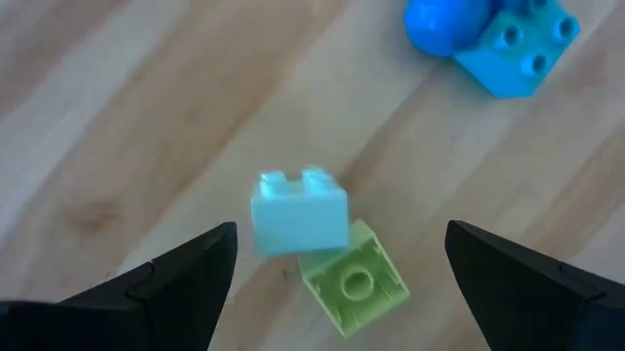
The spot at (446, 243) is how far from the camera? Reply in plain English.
It's 10.7 cm away.
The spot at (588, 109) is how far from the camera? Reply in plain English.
It's 14.8 cm away.
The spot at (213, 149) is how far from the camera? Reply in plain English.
It's 12.7 cm away.
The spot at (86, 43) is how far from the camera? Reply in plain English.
It's 11.4 cm away.
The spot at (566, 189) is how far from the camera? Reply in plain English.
It's 15.5 cm away.
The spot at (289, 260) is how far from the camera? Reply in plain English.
It's 14.0 cm away.
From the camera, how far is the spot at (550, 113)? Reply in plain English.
Maybe 14.6 cm.
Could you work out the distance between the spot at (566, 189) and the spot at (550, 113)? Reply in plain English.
It comes to 4.0 cm.
